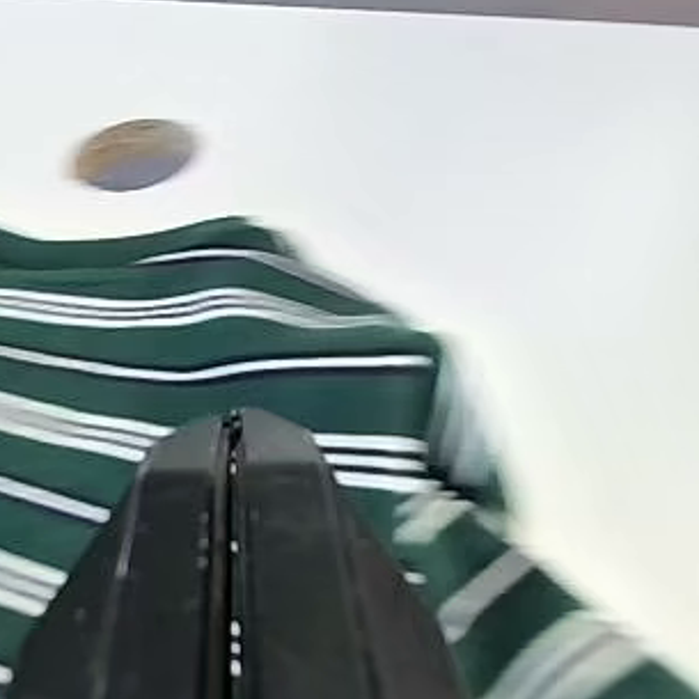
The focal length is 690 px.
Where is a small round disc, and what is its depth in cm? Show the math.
Location: (131, 156)
Endpoints: (74, 155), (195, 155)
Size in pixels = 195 - 74 = 121 px
True size ~ 5.0 cm
Depth = focal length * true size / size in pixels = 690 * 5.0 / 121 = 28.5 cm
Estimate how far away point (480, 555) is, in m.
0.15
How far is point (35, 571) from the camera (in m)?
0.15
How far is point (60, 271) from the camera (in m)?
0.23
